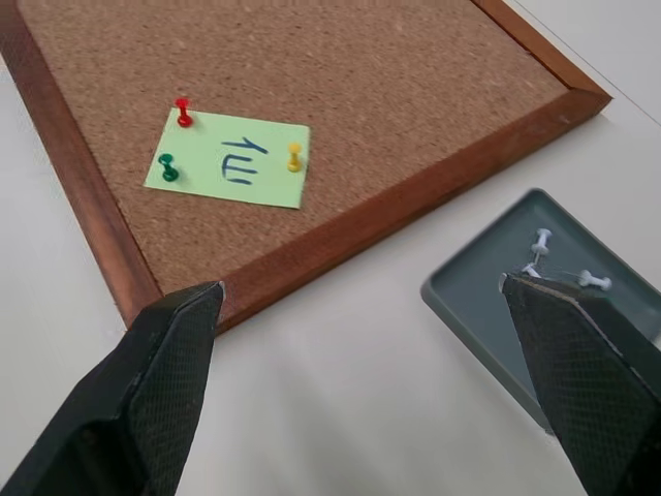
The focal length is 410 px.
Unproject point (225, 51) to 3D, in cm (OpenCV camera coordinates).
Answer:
(-5.8, -11.4, 23.3)

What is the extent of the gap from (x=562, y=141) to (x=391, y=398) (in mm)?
184

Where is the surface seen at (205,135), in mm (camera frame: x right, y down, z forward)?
(-62, -58, 208)

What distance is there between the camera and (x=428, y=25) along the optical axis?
258 mm

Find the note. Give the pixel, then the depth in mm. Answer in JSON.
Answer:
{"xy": [229, 158], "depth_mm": 204}

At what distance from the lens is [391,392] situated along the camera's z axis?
0.176 meters

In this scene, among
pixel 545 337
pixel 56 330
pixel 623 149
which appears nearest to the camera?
pixel 545 337

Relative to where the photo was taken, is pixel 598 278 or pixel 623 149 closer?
pixel 598 278

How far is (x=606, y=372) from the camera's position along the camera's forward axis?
2.58 inches

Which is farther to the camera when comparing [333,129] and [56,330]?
[333,129]

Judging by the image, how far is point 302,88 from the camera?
0.227 meters

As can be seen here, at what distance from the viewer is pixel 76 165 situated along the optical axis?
19.2 cm

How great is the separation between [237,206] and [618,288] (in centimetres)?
19.1

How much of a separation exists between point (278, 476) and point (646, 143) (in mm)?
280

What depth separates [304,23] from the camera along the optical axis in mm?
249

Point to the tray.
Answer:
(485,299)

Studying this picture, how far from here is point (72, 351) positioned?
0.169m

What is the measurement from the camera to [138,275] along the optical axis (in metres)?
0.174
